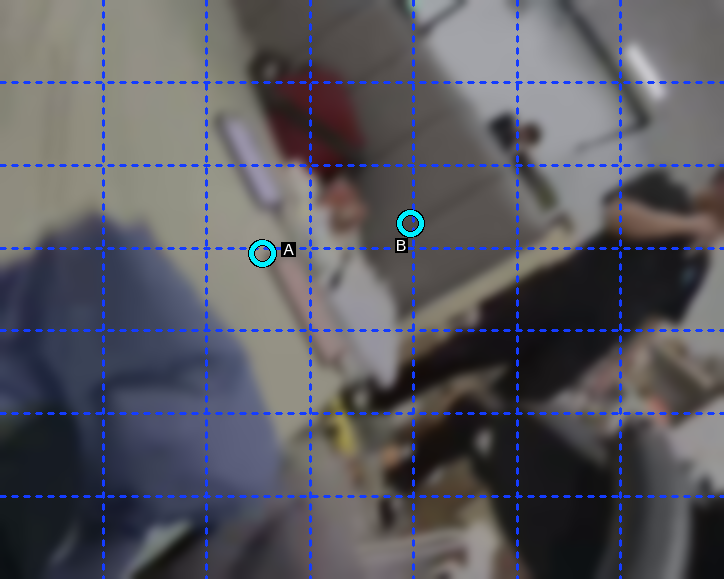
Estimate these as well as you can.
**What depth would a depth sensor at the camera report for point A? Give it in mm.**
About 537 mm

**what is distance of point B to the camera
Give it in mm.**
About 860 mm

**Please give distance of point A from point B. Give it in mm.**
About 406 mm

